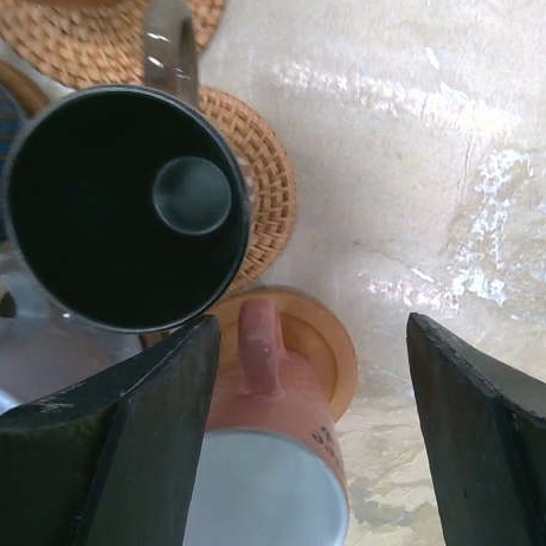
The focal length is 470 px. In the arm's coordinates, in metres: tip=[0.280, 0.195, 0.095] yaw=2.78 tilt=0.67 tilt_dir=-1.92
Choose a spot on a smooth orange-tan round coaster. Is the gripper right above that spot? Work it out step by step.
Smooth orange-tan round coaster: at (314, 333)
Where the gripper would land: (314, 271)
Error right in the image ~ 0.000 m
Error up in the image ~ -0.030 m
Image right, in the arm's axes = (cos(yaw), sin(yaw)) = (cos(2.78), sin(2.78)) = (-0.935, 0.354)
Image up, in the arm's axes = (-sin(yaw), cos(yaw)) = (-0.354, -0.935)
Move = error right * image right + error up * image up = 0.000 * (-0.935, 0.354) + (-0.030) * (-0.354, -0.935) = (0.011, 0.028) m
Goal = tip + move = (0.280, 0.195) + (0.011, 0.028) = (0.291, 0.223) m
Length of the move = sqrt(0.011**2 + 0.028**2) = 0.030 m
Lined up (within 0.02 m)? 0.030 >= 0.02, so no
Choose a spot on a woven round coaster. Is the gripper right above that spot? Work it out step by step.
Woven round coaster: at (85, 47)
Where the gripper would land: (314, 271)
Error right in the image ~ -0.097 m
Error up in the image ~ 0.100 m
Image right, in the arm's axes = (cos(yaw), sin(yaw)) = (cos(2.78), sin(2.78)) = (-0.935, 0.354)
Image up, in the arm's axes = (-sin(yaw), cos(yaw)) = (-0.354, -0.935)
Move = error right * image right + error up * image up = -0.097 * (-0.935, 0.354) + 0.100 * (-0.354, -0.935) = (0.055, -0.128) m
Goal = tip + move = (0.280, 0.195) + (0.055, -0.128) = (0.335, 0.067) m
Length of the move = sqrt(0.055**2 + (-0.128)**2) = 0.139 m
Lined up (within 0.02 m)? 0.139 >= 0.02, so no
